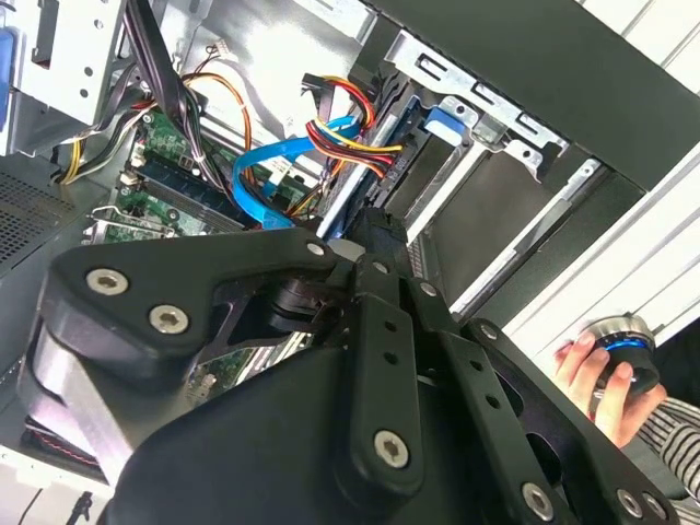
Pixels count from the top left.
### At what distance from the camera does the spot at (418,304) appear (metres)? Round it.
Depth: 0.12 m.

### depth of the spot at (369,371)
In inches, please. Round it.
Its depth is about 3 in.

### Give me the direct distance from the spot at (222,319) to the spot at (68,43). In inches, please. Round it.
The distance is about 6 in.

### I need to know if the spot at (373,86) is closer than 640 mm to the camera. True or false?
True.

